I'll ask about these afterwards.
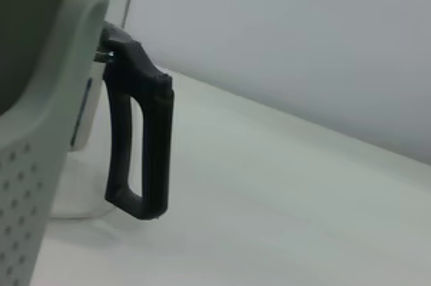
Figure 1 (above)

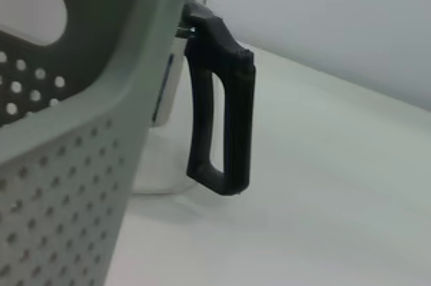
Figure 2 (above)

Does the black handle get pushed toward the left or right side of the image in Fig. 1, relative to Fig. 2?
Left.
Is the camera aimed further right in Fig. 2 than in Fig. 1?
No.
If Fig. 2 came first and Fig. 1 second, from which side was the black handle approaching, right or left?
Right.
